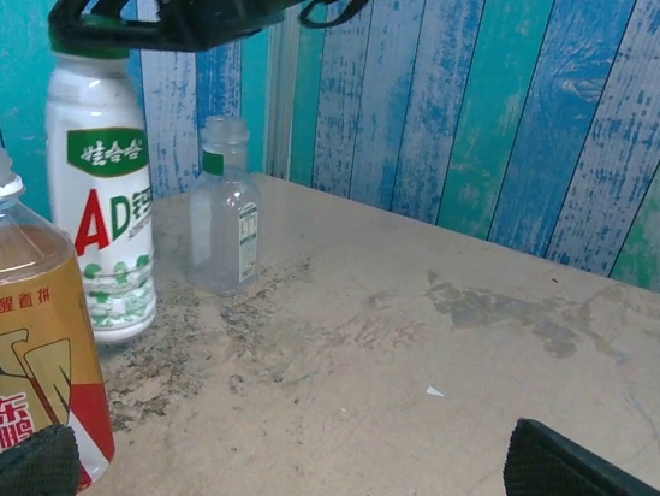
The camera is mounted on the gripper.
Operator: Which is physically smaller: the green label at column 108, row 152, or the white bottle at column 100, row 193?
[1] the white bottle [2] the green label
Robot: [2]
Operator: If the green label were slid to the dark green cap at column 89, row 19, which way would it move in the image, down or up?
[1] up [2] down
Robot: [1]
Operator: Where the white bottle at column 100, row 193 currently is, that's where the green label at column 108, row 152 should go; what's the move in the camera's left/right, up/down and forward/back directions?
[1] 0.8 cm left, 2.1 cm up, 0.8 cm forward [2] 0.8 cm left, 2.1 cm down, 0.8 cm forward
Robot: [2]
